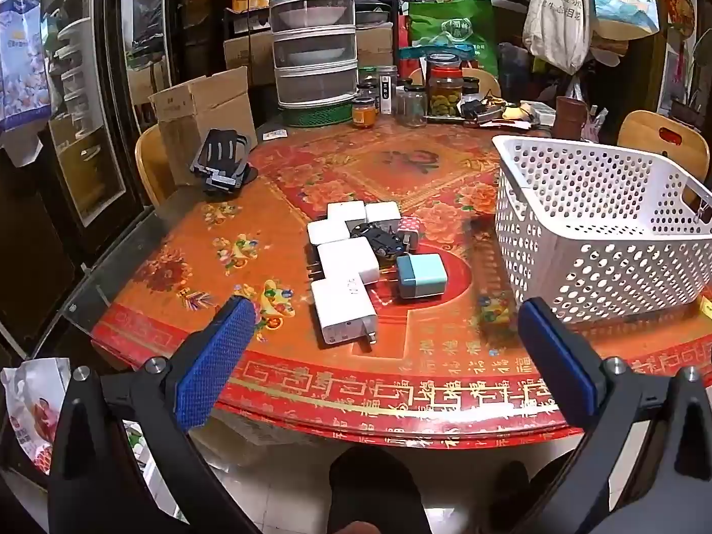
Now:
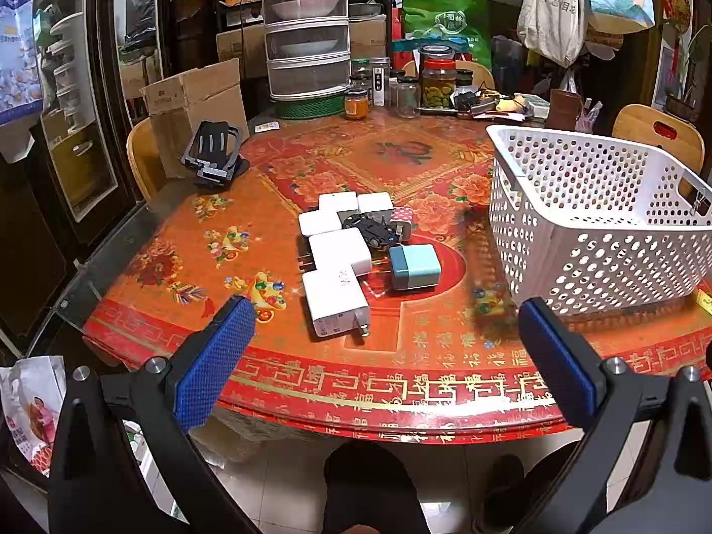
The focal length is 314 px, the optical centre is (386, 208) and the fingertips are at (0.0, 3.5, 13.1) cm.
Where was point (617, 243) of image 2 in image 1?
[620, 253]
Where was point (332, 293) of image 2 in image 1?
[339, 301]
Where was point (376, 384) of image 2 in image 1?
[383, 390]
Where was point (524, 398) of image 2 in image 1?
[528, 405]
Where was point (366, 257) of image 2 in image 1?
[373, 265]
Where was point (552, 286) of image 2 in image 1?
[555, 295]
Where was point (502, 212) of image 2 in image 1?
[507, 221]
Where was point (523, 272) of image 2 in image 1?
[527, 281]
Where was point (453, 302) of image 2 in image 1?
[460, 310]
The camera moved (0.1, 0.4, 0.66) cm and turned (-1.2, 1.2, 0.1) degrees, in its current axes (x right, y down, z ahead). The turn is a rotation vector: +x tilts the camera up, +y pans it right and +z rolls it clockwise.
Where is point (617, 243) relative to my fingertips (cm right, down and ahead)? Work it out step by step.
Same point in image 1: (620, 253)
Lens distortion: too large to triangulate
Depth by eye ~ 21.2 cm
Right of the camera ~ 19.7 cm
Down from the camera ~ 3.0 cm
Offset = (right, down, depth) - fingertips = (19.7, 3.0, 21.2) - (0.0, 3.5, 13.1) = (19.7, -0.5, 8.1) cm
Would the fingertips close on that exact spot? no
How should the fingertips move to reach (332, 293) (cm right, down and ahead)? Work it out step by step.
Same point in image 1: (339, 301)
Lens distortion: small
Without the rotation = (339, 301) rotated by (1.2, -1.2, -0.1) degrees = (333, 294)
Shift in x = 333 - 332 = 1 px, too small to triangulate
Depth by eye ~ 29.5 cm
Right of the camera ~ -5.3 cm
Down from the camera ~ 8.3 cm
Offset = (right, down, depth) - fingertips = (-5.3, 8.3, 29.5) - (0.0, 3.5, 13.1) = (-5.3, 4.8, 16.4) cm
Would the fingertips close on that exact spot? no
